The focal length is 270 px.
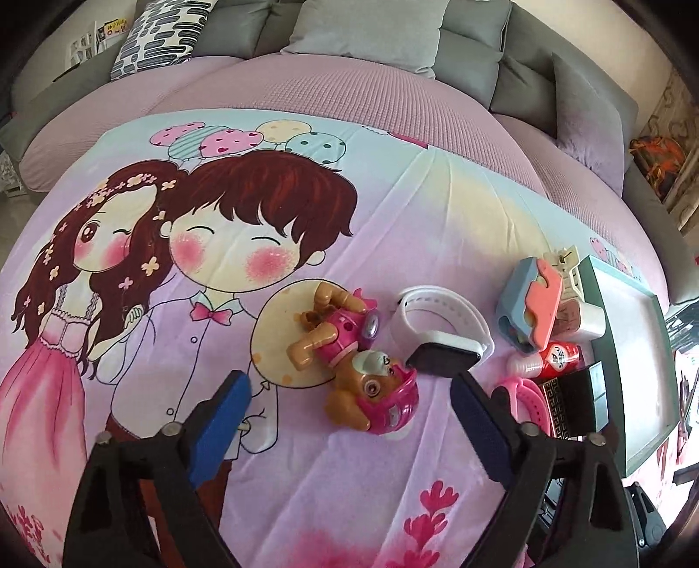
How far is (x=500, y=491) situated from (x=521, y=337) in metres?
0.100

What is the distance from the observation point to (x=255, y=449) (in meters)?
0.112

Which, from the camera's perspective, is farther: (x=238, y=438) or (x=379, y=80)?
(x=379, y=80)

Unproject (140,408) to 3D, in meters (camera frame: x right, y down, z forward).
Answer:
(-0.114, 0.059, 0.105)

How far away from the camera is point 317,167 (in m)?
0.209

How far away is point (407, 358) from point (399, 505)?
0.269ft

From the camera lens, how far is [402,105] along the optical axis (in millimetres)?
342

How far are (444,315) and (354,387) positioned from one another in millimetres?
86

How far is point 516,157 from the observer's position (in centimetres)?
36.1

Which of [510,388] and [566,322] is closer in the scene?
[510,388]

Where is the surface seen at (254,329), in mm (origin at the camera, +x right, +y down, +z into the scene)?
(-52, 16, 143)

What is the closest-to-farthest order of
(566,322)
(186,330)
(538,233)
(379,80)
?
(186,330) → (566,322) → (538,233) → (379,80)

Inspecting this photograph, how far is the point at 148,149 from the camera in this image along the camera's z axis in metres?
0.189

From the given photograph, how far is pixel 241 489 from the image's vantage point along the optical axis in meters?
0.100

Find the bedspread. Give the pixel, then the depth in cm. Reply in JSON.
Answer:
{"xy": [305, 480], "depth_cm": 10.9}

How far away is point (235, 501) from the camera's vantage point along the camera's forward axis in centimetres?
9.6

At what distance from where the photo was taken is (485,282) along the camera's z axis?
7.33 inches

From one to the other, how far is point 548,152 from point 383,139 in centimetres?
54.3
